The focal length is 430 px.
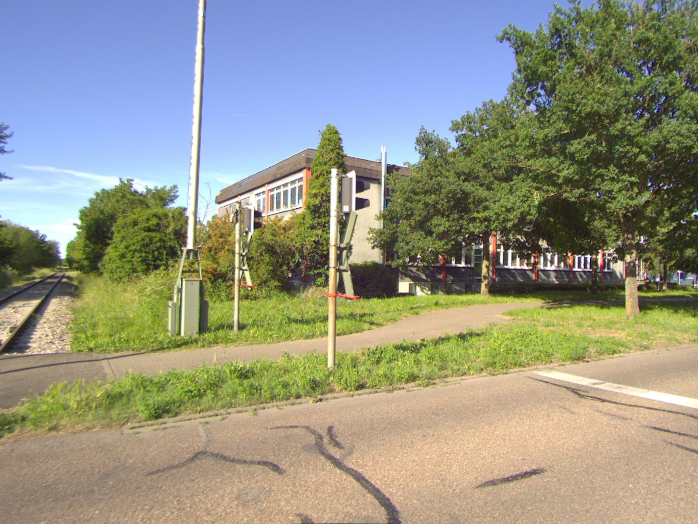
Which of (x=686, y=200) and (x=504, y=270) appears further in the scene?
(x=504, y=270)

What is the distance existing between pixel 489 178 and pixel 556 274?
27562 millimetres

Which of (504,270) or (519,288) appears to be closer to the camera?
(519,288)

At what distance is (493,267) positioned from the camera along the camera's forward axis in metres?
37.2

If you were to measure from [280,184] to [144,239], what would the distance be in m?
11.6

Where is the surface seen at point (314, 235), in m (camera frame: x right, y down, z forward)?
(-1.46, -1.07, 18.10)

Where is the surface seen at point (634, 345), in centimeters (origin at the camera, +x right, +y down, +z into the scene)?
(613, 172, 931)

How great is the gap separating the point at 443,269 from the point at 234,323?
2613cm

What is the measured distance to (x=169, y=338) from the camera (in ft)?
28.2

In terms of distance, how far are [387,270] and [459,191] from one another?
664cm

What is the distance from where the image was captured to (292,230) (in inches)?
714

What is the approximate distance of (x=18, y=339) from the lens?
912 cm

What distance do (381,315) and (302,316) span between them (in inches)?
96.0

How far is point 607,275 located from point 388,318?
4500 centimetres

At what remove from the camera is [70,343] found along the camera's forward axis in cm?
852

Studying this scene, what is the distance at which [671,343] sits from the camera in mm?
10057

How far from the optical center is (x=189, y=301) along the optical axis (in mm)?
8962

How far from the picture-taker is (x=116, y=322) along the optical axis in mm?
8367

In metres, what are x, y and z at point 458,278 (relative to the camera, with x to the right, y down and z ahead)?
(8.76, 1.29, 34.68)

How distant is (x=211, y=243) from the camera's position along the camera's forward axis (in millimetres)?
21111

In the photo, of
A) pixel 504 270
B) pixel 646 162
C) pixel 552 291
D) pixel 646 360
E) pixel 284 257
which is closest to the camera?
pixel 646 360

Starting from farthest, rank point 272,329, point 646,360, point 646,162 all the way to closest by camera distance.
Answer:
1. point 646,162
2. point 272,329
3. point 646,360

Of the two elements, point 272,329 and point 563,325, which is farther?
point 563,325
